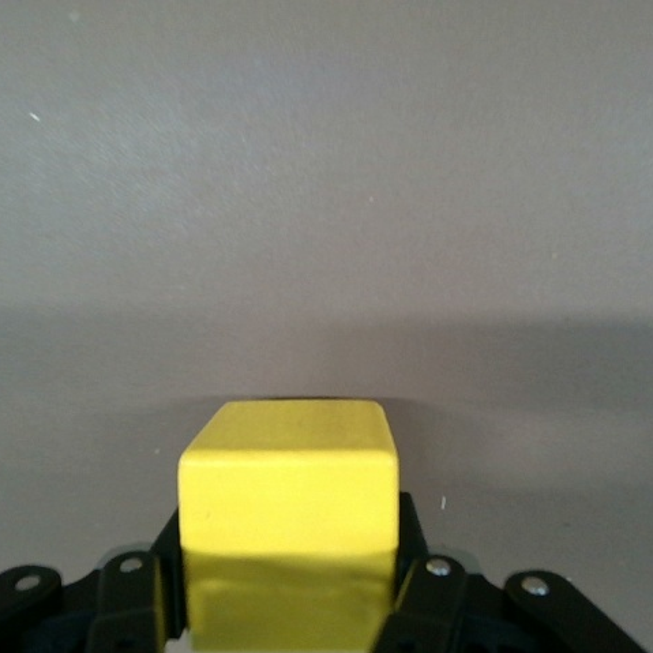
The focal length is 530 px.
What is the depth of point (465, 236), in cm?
16.9
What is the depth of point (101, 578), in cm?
11.1
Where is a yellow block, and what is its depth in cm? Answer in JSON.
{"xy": [289, 480], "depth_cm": 12.3}
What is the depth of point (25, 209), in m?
0.178
